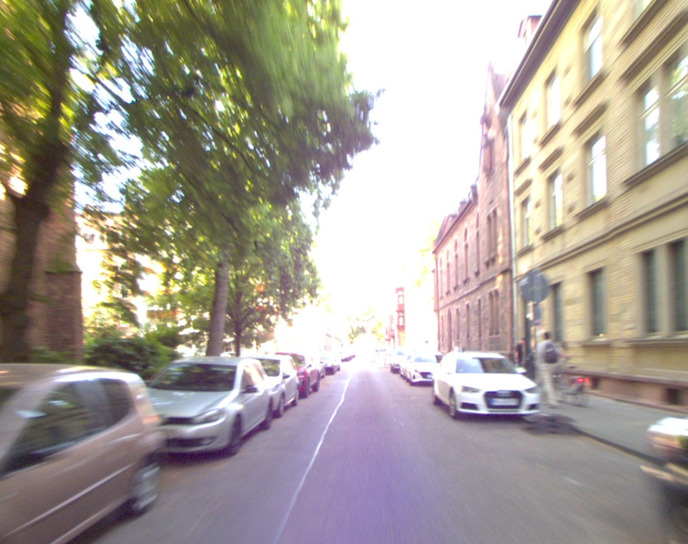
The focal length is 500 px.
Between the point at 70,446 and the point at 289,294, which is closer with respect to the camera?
the point at 70,446

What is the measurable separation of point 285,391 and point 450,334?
87.3 ft

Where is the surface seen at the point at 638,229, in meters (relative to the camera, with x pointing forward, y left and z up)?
(11.09, -6.55, 0.89)

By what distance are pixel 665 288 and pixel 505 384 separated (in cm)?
375

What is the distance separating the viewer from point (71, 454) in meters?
3.84

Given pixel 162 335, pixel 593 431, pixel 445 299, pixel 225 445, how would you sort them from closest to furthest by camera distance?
pixel 225 445 < pixel 593 431 < pixel 162 335 < pixel 445 299

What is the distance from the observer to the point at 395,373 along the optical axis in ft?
102

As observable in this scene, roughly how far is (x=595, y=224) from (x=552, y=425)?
7138 millimetres

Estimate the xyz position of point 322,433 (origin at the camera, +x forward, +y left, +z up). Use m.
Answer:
(9.68, 0.42, -3.27)

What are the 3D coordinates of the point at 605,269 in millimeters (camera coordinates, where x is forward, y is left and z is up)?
(12802, -6794, 26)

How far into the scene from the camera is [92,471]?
148 inches

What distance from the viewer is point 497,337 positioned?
73.6 feet

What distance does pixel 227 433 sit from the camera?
23.1 ft

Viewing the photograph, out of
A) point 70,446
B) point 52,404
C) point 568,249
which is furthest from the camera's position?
point 568,249

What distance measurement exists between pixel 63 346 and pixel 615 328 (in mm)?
20739

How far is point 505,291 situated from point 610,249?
8.72 meters

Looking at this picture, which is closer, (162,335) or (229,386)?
(229,386)

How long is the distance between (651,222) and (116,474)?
36.0ft

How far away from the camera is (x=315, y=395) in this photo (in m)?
18.0

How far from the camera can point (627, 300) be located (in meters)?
11.5

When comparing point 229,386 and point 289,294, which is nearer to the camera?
point 229,386

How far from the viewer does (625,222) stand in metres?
11.7

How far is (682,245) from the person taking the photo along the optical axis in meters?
9.77
